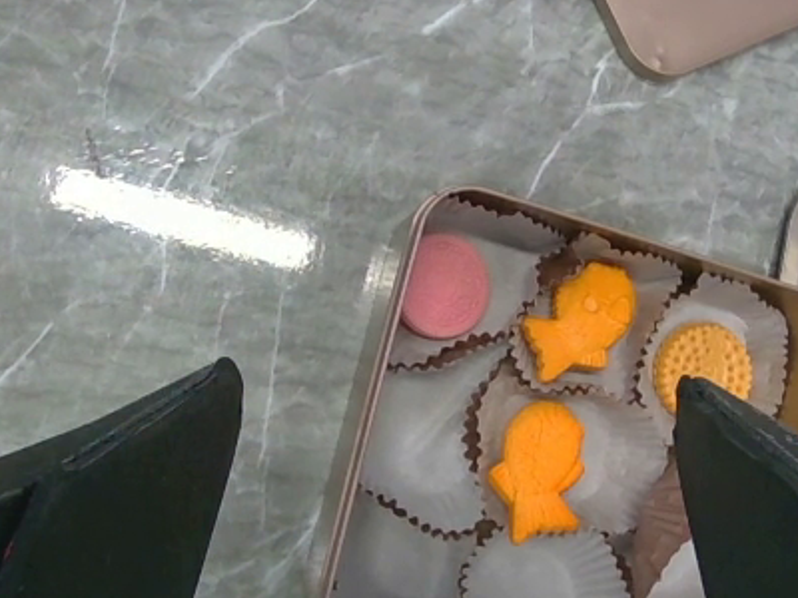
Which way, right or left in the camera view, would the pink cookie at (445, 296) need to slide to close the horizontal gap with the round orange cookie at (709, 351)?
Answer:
Right.
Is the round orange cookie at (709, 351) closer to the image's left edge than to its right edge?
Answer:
No.
